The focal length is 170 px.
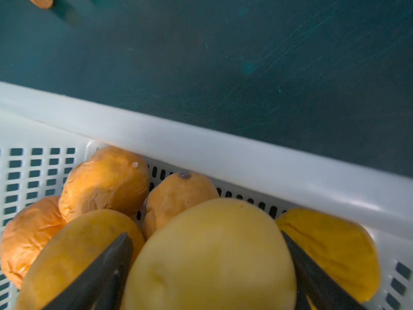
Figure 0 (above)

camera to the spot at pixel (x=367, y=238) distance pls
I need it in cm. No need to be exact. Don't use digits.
Ten centimetres
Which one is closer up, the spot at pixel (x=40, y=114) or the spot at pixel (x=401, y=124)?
The spot at pixel (x=40, y=114)
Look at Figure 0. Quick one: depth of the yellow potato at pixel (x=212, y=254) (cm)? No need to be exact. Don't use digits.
Seven centimetres
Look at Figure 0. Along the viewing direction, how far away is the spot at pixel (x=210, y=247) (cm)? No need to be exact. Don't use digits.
Seven centimetres
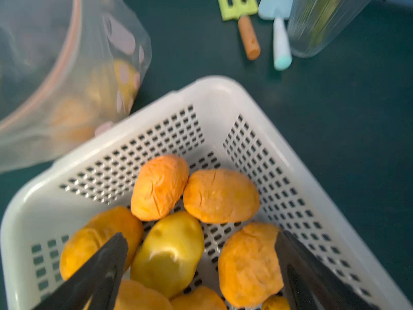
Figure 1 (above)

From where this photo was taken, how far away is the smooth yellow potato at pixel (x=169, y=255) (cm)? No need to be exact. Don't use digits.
Nineteen centimetres
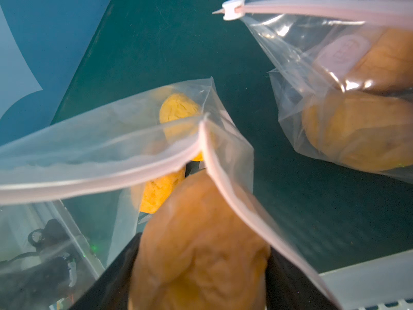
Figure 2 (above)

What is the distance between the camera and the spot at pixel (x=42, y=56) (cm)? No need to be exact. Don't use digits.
Thirty-five centimetres
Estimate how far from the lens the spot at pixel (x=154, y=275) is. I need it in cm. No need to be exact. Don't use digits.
Seven centimetres
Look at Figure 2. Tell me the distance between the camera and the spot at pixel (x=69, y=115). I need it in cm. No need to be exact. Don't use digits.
Thirty-six centimetres
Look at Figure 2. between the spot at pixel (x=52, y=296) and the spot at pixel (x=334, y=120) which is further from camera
The spot at pixel (x=52, y=296)
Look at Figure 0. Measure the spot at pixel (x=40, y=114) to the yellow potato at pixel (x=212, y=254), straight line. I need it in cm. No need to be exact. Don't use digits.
Nine centimetres
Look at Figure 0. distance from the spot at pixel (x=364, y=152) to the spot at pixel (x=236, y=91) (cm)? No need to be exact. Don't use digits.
Ten centimetres
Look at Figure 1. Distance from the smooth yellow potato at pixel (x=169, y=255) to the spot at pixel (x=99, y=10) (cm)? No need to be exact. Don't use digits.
Twenty-five centimetres
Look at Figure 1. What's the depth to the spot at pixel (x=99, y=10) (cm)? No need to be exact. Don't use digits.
Sixteen centimetres
